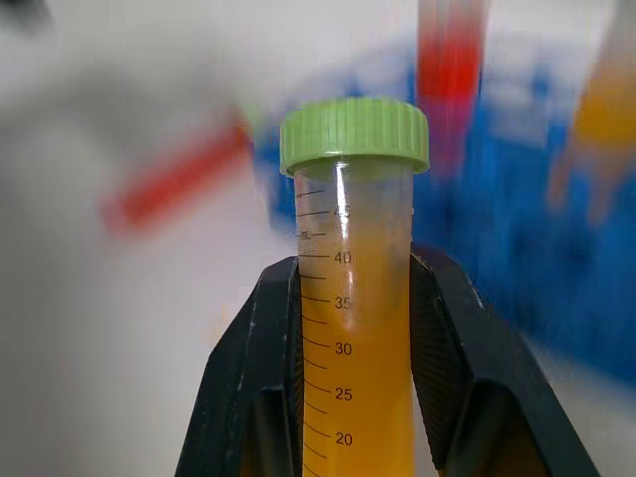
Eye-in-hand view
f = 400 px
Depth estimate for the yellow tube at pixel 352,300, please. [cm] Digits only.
8.2
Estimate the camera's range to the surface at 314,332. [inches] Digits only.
3.4
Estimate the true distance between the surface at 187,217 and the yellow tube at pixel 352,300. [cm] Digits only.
18.8
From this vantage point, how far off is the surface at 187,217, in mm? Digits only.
245
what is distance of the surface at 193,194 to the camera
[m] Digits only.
0.241
